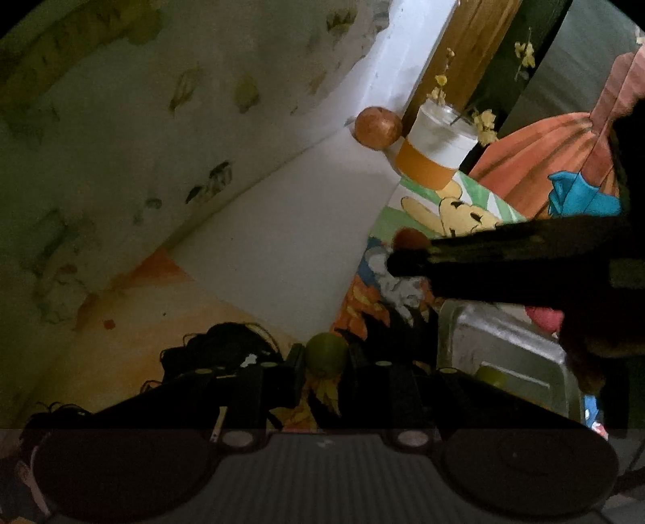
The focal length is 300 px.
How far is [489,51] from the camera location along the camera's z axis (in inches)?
10.90

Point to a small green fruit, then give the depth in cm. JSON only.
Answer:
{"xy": [327, 354], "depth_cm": 14.7}

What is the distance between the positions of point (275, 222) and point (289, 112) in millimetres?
94

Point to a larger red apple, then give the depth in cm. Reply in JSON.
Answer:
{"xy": [378, 128], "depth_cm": 35.9}

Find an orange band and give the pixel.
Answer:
(427, 168)

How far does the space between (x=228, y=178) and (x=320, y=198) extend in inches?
4.97

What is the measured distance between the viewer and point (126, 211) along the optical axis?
0.360ft

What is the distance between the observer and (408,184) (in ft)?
1.187

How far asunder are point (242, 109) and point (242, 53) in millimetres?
38

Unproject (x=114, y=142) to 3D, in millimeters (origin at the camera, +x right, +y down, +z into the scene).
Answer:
(-75, -49, 79)

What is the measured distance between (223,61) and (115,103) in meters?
0.061

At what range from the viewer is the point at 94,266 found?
10.6cm

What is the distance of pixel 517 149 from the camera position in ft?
1.704

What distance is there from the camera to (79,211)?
80 mm

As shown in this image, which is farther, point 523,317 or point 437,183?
point 437,183

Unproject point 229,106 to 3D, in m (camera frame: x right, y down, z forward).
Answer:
(-0.051, -0.093, 0.135)

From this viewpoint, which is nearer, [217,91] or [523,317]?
[217,91]

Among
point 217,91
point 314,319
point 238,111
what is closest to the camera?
point 217,91

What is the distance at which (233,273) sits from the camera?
205 mm

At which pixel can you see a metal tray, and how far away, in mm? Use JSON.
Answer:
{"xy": [476, 331], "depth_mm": 239}

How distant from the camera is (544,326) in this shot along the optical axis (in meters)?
0.276
